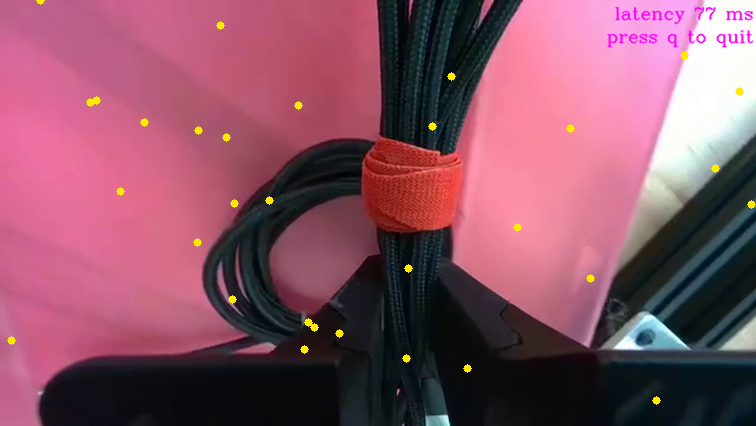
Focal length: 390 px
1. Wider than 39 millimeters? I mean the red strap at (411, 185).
nope
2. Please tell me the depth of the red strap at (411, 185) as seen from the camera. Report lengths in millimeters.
79 millimeters
